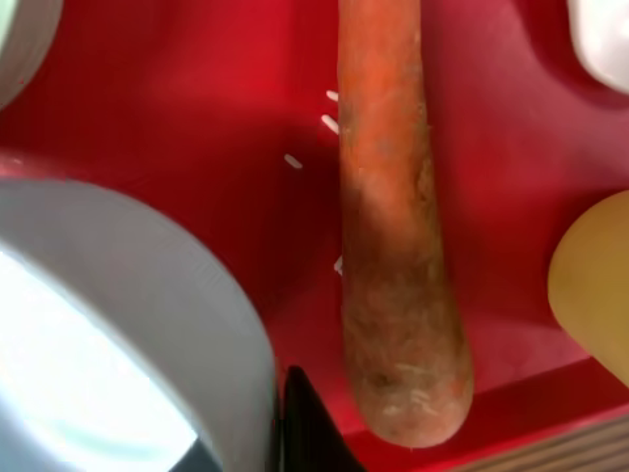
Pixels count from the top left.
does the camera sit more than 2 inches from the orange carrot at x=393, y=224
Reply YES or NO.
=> YES
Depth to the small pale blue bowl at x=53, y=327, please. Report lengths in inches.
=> 4.6 inches
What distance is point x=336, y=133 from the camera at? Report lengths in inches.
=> 5.0 inches
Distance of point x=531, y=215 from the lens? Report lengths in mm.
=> 146 millimetres
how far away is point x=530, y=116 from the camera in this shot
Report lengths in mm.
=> 136 millimetres
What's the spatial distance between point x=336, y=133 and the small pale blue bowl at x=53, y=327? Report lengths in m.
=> 0.101 metres
